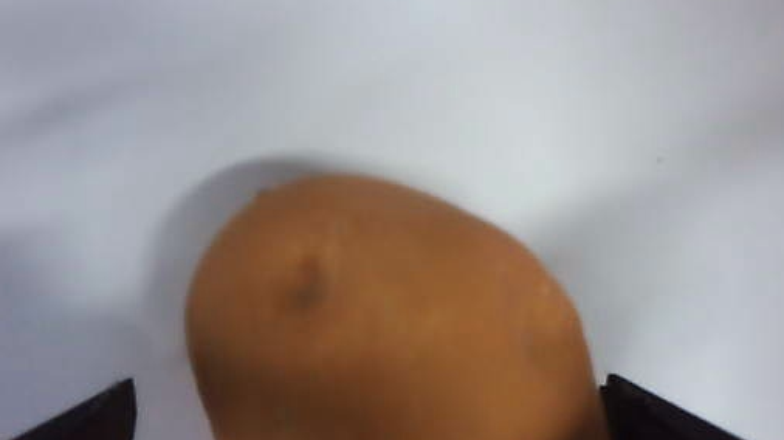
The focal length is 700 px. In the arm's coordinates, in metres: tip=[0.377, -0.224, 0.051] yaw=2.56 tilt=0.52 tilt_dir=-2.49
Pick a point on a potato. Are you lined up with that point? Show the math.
Potato: at (398, 406)
Where the gripper would land: (371, 401)
Gap right in the image ≈ -0.002 m
Gap up in the image ≈ 0.001 m
Image right, in the arm's axes = (cos(yaw), sin(yaw)) = (cos(2.56), sin(2.56)) = (-0.836, 0.549)
Image up, in the arm's axes = (-sin(yaw), cos(yaw)) = (-0.549, -0.836)
Move = gap right × image right + gap up × image up = -0.002 × (-0.836, 0.549) + 0.001 × (-0.549, -0.836) = (0.001, -0.002) m
Goal = tip + move = (0.377, -0.224) + (0.001, -0.002) = (0.378, -0.226) m
Length of the move = √(0.001² + (-0.002)²) = 0.002 m
Lined up (within 0.02 m)? 0.002 < 0.02, so yes
